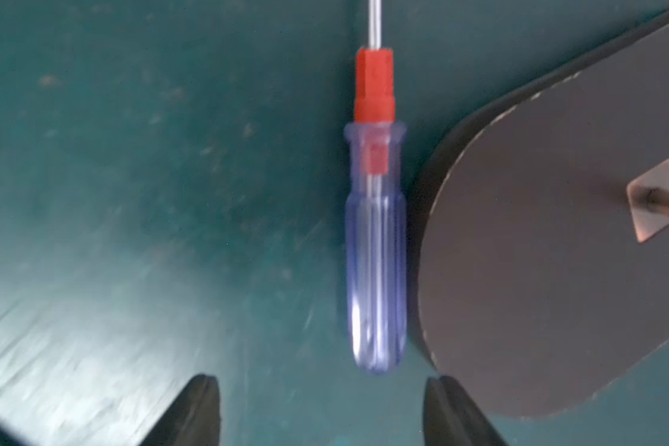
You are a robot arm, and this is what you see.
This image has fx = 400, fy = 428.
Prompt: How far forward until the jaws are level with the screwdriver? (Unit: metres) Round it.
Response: 0.06 metres

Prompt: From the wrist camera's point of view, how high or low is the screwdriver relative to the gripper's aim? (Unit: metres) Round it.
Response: up 0.02 metres

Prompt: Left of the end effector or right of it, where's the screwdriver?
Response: right

